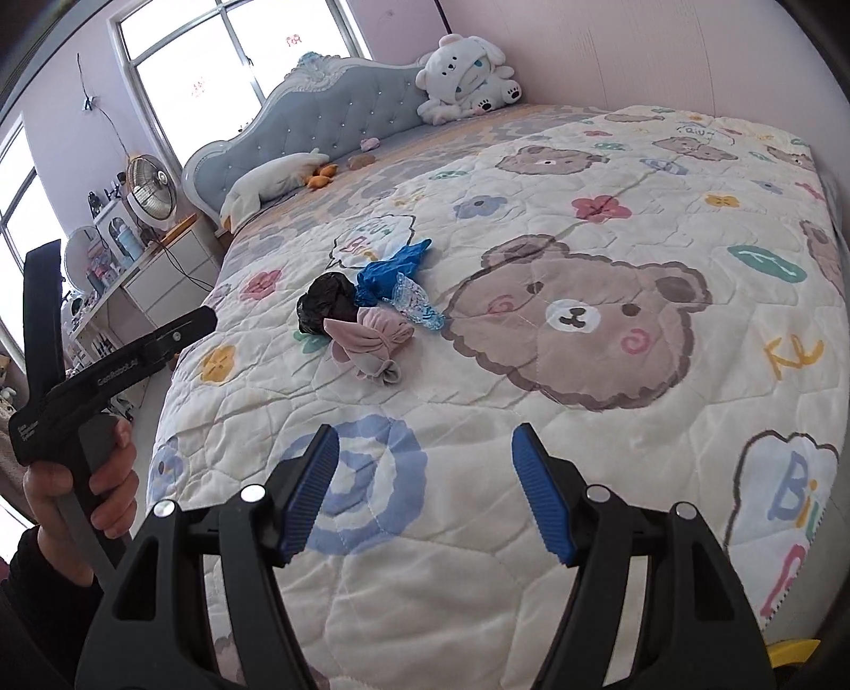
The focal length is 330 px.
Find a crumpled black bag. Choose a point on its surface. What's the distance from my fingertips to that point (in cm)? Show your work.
Where the fingertips would meet: pixel (429, 434), depth ≈ 12.9 cm
Crumpled black bag: pixel (325, 304), depth ≈ 29.3 cm
Forward = object depth − fingertip depth = 29.3 − 12.9 = 16.4 cm
Right of the fingertips ≈ -9.6 cm
Down from the fingertips ≈ -7.4 cm
Straight-line distance = √(forward² + right² + down²) = √(16.4² + (-9.6)² + (-7.4)²) = 20.4 cm
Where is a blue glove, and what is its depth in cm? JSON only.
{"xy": [390, 270], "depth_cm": 33.9}
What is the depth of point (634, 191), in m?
0.373
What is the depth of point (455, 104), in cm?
161.6
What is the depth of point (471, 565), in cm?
13.8
